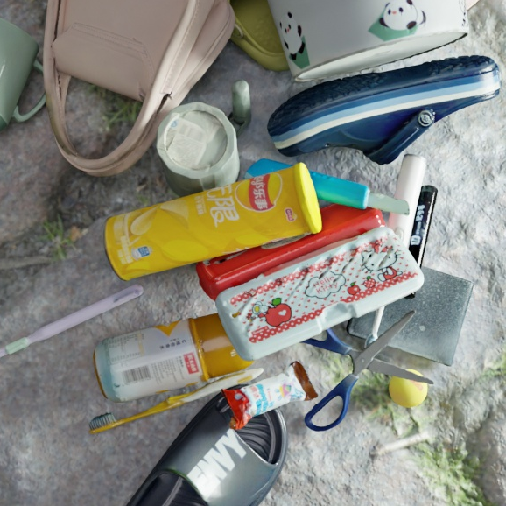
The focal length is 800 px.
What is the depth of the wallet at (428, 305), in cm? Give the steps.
Edges: (348, 322), (454, 355)
Physical size parallel to the image plane ≈ 12.1 cm
Apparent size = √((454 - 348)² + (355 - 322)²) = 111 px
Distance from the camera = focal length · physical size / apparent size = 800 · 12.1 / 111 = 87.2 cm
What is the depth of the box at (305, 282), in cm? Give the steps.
Edges: (222, 325), (404, 242)
Physical size parallel to the image plane ≈ 20.3 cm
Apparent size = √((404 - 222)² + (325 - 242)²) = 200 px
Distance from the camera = focal length · physical size / apparent size = 800 · 20.3 / 200 = 81.2 cm
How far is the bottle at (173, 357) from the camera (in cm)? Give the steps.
Edges: (95, 374), (230, 341)
Physical size parallel to the image plane ≈ 14.2 cm
Apparent size = √((230 - 95)² + (374 - 341)²) = 139 px
Distance from the camera = focal length · physical size / apparent size = 800 · 14.2 / 139 = 81.7 cm
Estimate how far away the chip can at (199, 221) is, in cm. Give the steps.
Edges: (105, 249), (316, 196)
Physical size parallel to the image plane ≈ 22.1 cm
Apparent size = √((316 - 105)² + (249 - 196)²) = 218 px
Distance from the camera = focal length · physical size / apparent size = 800 · 22.1 / 218 = 81.1 cm
